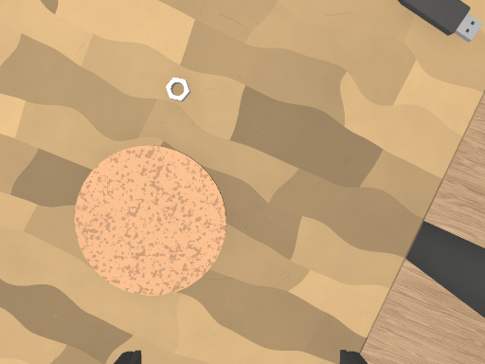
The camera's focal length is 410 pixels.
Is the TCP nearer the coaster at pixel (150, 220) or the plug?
The coaster
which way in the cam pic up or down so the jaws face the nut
Up
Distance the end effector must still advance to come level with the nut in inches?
6.1 inches
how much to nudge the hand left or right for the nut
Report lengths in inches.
Left by 1.7 inches
